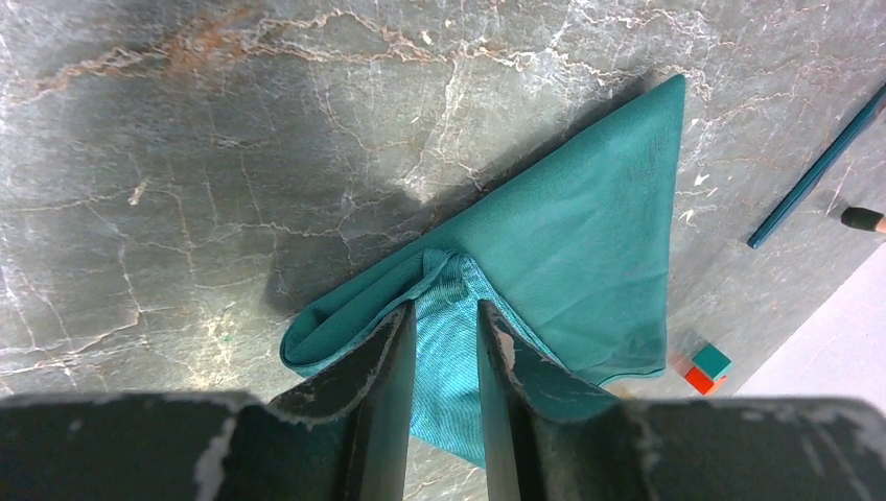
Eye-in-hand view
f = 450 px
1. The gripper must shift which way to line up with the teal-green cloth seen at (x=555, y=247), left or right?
right
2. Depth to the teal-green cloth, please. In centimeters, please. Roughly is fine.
19
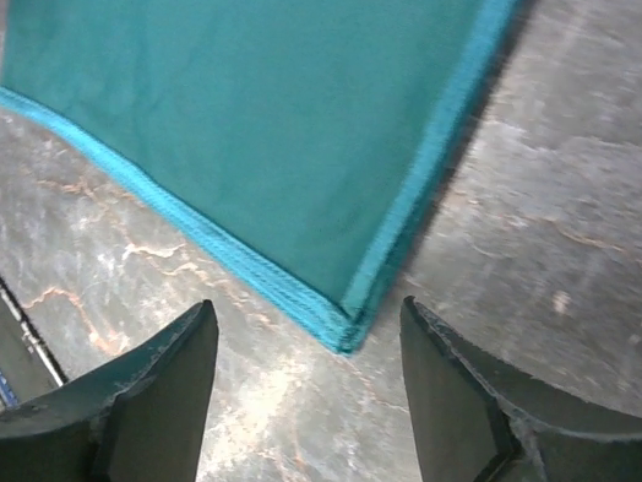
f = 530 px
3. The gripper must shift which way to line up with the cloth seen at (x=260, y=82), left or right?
left
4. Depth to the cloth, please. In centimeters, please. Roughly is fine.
19
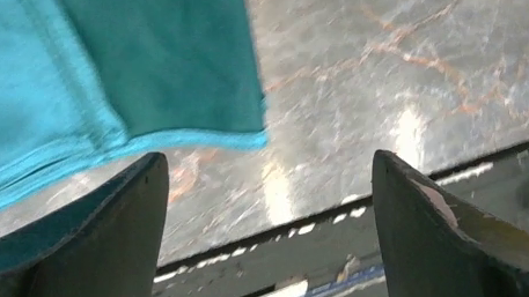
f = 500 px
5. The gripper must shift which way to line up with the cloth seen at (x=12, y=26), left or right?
left
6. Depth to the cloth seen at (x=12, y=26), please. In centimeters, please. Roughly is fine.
18
